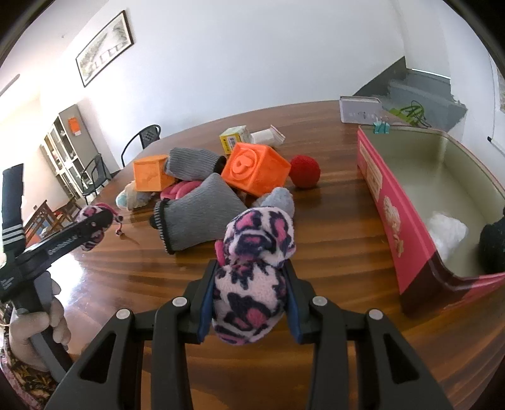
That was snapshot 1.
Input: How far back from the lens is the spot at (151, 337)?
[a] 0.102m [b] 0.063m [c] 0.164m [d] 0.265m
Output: b
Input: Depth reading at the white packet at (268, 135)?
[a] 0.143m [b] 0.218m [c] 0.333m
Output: c
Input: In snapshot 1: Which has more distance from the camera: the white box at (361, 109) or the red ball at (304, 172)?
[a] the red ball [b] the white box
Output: b
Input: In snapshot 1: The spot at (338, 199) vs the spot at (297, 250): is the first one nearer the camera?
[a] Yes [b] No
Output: b
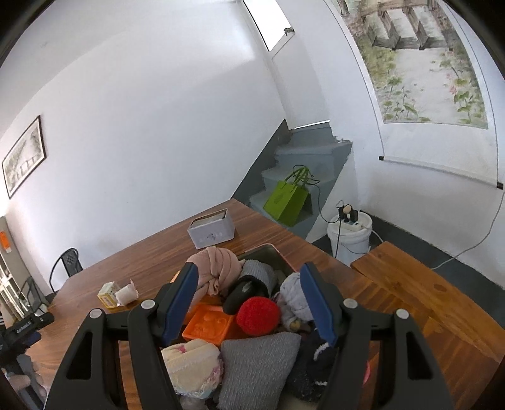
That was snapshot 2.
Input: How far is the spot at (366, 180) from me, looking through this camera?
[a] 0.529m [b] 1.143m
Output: b
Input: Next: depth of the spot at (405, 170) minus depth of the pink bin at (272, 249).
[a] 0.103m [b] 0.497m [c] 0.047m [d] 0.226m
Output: b
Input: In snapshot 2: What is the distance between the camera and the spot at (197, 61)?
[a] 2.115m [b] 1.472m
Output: b
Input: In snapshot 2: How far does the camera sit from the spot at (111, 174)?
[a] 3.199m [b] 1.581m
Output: b
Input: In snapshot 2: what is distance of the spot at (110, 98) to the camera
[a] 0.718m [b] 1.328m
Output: b
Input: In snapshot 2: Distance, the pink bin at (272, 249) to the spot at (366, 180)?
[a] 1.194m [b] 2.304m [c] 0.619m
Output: a
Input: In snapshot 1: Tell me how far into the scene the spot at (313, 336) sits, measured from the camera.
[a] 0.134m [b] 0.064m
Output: b
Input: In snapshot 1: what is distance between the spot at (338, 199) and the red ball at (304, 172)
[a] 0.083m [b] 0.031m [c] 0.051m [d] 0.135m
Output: c
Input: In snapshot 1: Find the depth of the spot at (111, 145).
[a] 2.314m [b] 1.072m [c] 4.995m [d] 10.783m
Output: a
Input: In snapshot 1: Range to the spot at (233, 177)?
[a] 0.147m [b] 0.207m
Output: b
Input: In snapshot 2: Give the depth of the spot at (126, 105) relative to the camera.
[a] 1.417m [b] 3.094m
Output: a
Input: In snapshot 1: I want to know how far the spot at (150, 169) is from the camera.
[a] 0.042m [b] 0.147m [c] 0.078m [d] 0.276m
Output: d
